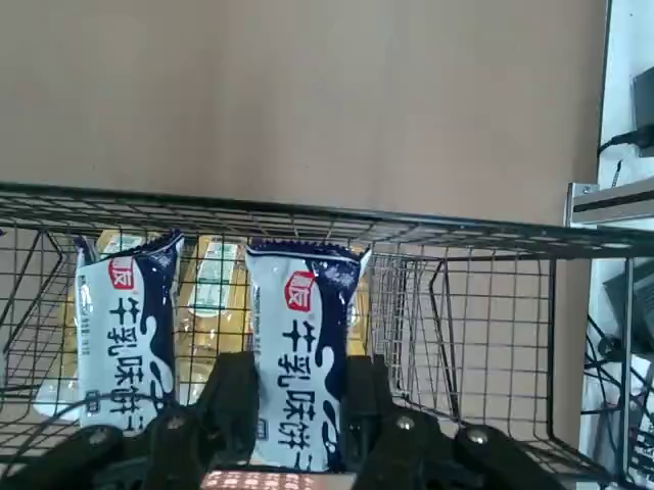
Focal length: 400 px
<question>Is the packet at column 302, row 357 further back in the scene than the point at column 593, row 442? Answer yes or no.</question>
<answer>no</answer>
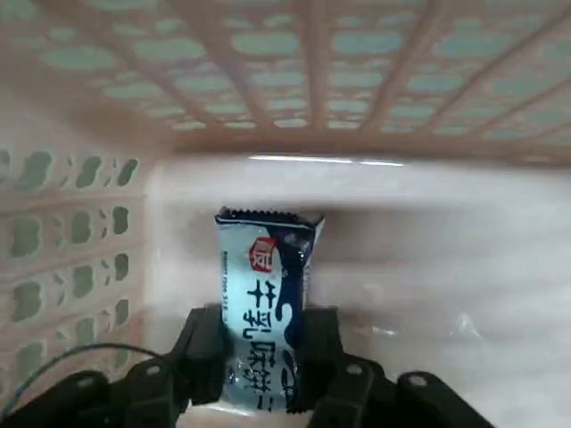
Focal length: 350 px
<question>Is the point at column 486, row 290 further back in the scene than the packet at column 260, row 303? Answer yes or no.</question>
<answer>yes</answer>
